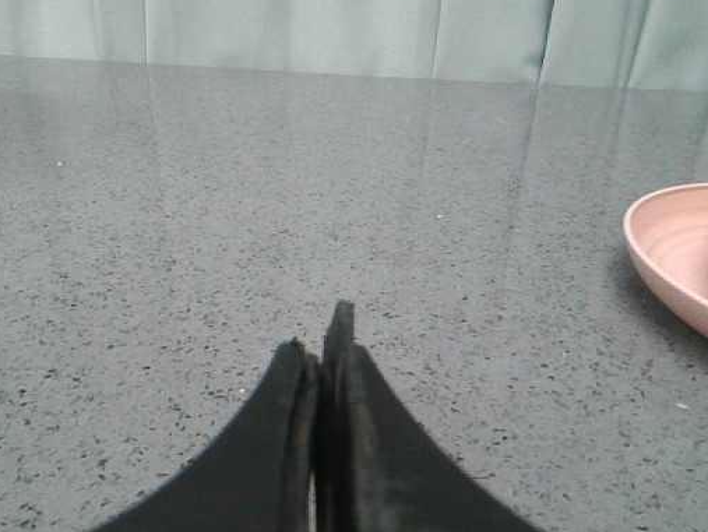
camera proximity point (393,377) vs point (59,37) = Point (393,377).
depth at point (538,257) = 361 millimeters.
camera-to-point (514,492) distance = 213 millimeters.
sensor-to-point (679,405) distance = 256 millimeters.
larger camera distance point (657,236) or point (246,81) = Point (246,81).
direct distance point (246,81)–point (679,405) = 555 millimeters.
